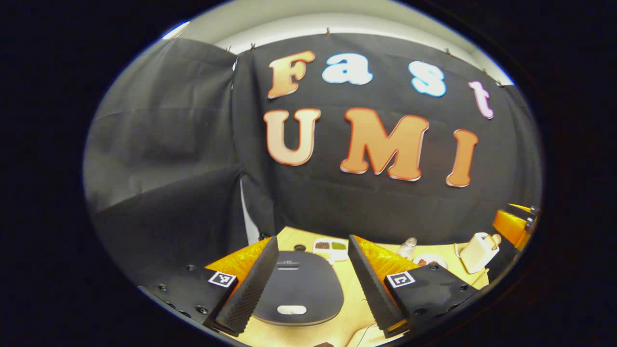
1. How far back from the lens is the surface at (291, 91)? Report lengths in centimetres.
70.6 centimetres
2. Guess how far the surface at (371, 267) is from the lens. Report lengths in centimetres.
8.6 centimetres
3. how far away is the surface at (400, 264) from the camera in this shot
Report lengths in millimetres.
80 millimetres
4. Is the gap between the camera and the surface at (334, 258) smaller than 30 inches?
Yes
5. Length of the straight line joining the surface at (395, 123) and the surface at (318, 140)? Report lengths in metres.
0.364 metres
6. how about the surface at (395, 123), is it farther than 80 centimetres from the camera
No
